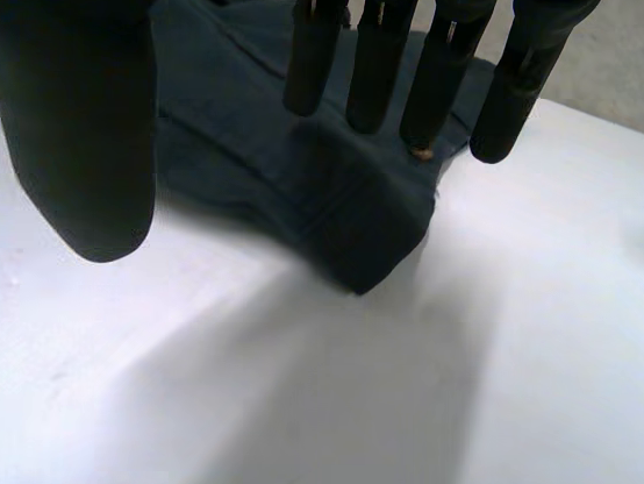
[request] Give me the range from the camera to the point at x=323, y=271. Roughly is fine. Tell me briefly.
[reply] It's about 8 inches away.
[request] Depth reading at the point at x=149, y=353? Roughly is fine. Tell me briefly.
[reply] It's about 6 inches away.
[request] Which is at a greater distance from the camera, the point at x=285, y=372 or the point at x=607, y=396? Tell me briefly.
[reply] The point at x=607, y=396 is further.
[request] Estimate depth: the point at x=24, y=401. Roughly is fine. Tell me briefly.
[reply] The point at x=24, y=401 sits about 5 inches away.
[request] Which is the far one, the point at x=209, y=398 or the point at x=580, y=408? Tell me briefly.
[reply] I'd go with the point at x=580, y=408.
[request] Calculate the distance from the point at x=285, y=372 to the point at x=24, y=401. Roughly is fine. Tell me briefly.
[reply] I get 3 inches.
